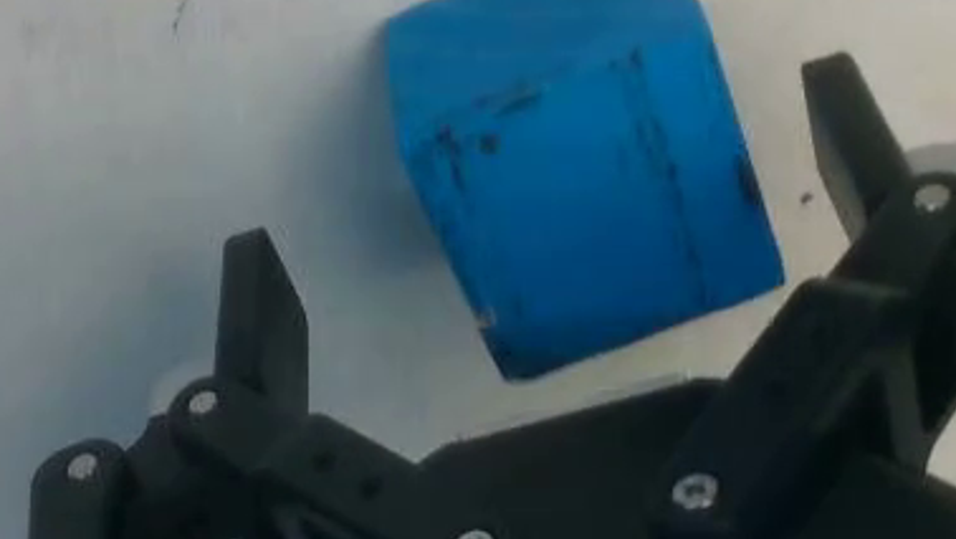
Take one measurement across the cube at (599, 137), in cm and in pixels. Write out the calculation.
Actual span ≈ 4.8 cm
Endpoints: (420, 204), (728, 90)
Span in the image = √((728 − 420)² + (204 − 90)²) = 328 px
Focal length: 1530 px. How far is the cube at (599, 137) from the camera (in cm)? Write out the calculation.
Depth = focal length × actual span ÷ span in the image = 1530 × 4.8 ÷ 328 = 22.4 cm
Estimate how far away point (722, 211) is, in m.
0.237
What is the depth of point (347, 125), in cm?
28.4
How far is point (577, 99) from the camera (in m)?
0.228
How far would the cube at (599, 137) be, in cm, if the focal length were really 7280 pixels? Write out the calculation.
Depth = focal length × actual span ÷ span in the image = 7280 × 4.8 ÷ 328 = 106.5 cm
